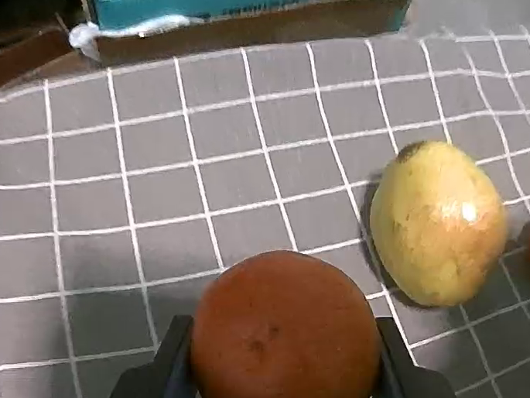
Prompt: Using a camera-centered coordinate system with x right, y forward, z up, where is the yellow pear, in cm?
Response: (7.1, 20.5, -0.8)

